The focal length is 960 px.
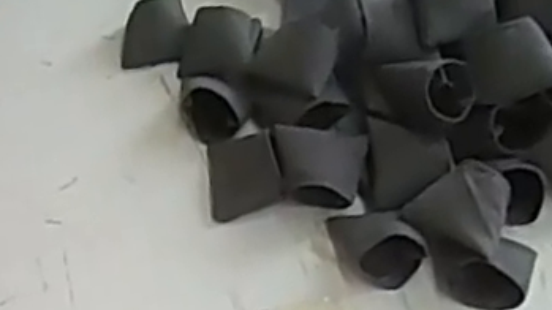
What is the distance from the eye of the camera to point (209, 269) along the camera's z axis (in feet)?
1.473

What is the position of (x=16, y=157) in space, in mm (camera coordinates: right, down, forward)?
(-131, 2, 475)

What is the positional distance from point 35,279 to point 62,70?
0.127 metres

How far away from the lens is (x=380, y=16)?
1.567 ft

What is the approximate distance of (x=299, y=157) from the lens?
454 millimetres

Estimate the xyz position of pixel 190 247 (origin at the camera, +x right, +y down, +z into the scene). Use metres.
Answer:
(-0.040, 0.044, 0.455)

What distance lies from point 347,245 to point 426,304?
0.043 m

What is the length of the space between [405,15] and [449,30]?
0.023 m

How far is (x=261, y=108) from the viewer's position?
0.484m

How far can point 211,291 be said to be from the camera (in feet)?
1.450

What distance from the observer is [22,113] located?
49.1 cm

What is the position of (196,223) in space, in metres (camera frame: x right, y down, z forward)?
(-0.038, 0.033, 0.463)

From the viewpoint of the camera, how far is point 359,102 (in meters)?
0.478

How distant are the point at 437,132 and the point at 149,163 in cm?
14.1

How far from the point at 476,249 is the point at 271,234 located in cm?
9.4

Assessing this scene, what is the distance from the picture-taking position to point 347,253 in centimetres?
45.2

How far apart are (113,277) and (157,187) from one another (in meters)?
0.053

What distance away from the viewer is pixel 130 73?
20.12 inches
